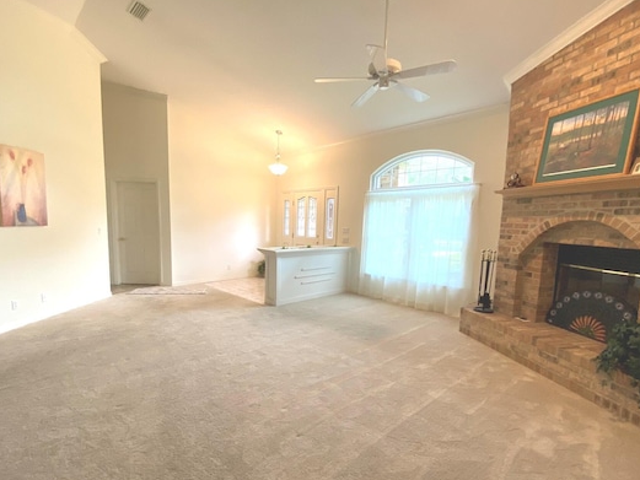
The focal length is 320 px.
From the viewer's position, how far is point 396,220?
554 cm

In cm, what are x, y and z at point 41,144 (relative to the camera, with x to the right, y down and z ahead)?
(-350, -118, 413)

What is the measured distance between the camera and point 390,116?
5184mm

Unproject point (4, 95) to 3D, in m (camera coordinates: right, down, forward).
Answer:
(-3.46, -1.57, 3.65)

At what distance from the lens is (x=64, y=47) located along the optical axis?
4.45 m

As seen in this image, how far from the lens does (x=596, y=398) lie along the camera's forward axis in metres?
2.39

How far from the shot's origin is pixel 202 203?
22.4ft

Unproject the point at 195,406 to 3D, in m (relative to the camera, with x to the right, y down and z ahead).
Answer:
(-0.90, 1.22, 2.24)

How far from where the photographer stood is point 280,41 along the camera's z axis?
4019mm

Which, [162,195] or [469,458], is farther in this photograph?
[162,195]

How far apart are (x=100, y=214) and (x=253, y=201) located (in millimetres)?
3243

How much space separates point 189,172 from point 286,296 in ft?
11.0

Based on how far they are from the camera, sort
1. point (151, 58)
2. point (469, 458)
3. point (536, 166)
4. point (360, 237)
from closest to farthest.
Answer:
1. point (469, 458)
2. point (536, 166)
3. point (151, 58)
4. point (360, 237)

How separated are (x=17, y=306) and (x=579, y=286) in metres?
6.33

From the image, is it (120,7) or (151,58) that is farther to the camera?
(151,58)

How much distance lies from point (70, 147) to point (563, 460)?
621 cm

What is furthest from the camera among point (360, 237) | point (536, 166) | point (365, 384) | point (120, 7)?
point (360, 237)

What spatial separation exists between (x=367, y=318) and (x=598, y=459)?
292 cm

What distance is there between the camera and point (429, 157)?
17.3 ft

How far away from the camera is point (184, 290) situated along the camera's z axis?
19.9 ft

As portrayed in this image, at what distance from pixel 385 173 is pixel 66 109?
192 inches

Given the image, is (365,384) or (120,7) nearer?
(365,384)

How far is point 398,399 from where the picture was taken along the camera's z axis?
93.8 inches
